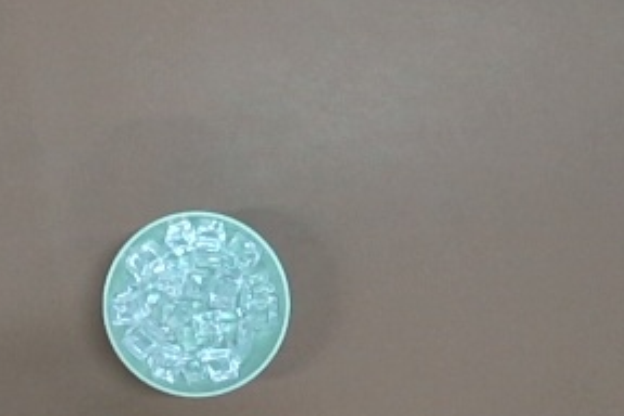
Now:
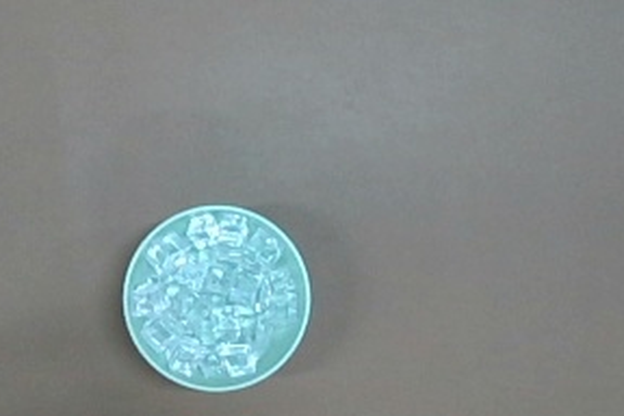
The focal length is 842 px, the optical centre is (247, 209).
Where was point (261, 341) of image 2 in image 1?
[242, 345]
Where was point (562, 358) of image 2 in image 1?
[545, 352]
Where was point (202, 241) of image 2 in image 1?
[180, 247]
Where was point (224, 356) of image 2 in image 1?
[206, 361]
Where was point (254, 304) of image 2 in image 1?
[235, 308]
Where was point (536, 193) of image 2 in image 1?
[513, 188]
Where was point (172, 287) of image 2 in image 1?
[152, 294]
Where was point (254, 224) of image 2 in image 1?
[232, 228]
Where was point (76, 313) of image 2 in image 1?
[59, 323]
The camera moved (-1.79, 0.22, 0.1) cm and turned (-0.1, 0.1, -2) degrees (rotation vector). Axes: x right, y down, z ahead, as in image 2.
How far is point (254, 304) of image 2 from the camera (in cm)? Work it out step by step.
In image 1: (235, 308)
Lens distortion: small
Without the rotation = (235, 308) rotated by (0.1, -0.1, 2) degrees = (230, 306)
Disparity in x = 230 − 254 = -24 px
Pixels from centre = 230 − 247 = -17 px
Depth = (focal length × move right − pixels from centre × move ahead) ÷ disparity = (842 × (-1.79) − (-17) × 0.1) ÷ (-24) = (-1507.18 − (-1.7)) ÷ (-24) = -1505.48 ÷ (-24) = 62.7 cm
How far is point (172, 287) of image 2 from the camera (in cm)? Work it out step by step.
In image 1: (152, 294)
Lens distortion: small
Without the rotation = (152, 294) rotated by (0.1, -0.1, 2) degrees = (148, 289)
Disparity in x = 148 − 172 = -24 px
Pixels from centre = 148 − 247 = -99 px
Depth = (focal length × move right − pixels from centre × move ahead) ÷ disparity = (842 × (-1.79) − (-99) × 0.1) ÷ (-24) = (-1507.18 − (-9.9)) ÷ (-24) = -1497.28 ÷ (-24) = 62.4 cm
